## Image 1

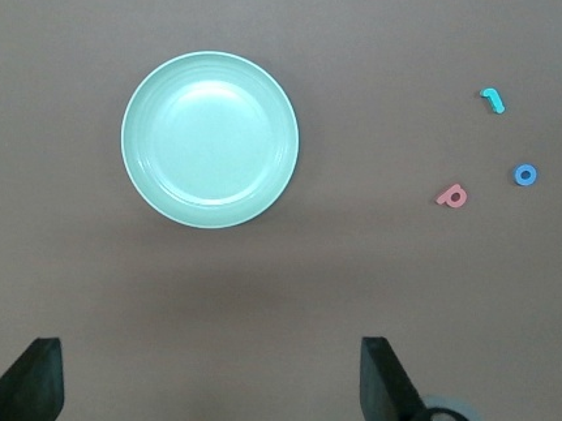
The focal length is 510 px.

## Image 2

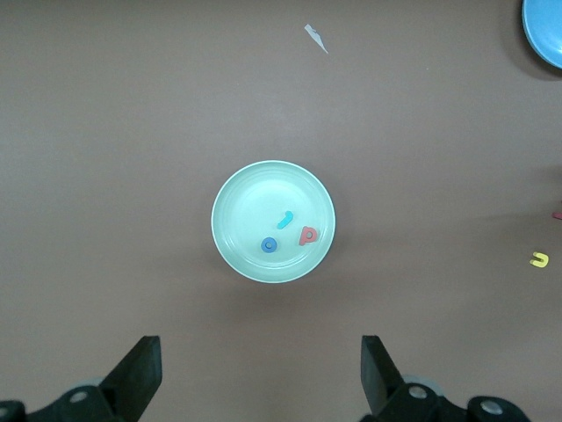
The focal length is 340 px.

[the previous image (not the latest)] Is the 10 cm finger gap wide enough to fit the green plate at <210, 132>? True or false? false
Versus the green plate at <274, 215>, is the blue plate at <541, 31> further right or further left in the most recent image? right
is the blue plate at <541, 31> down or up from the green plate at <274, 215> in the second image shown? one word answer up
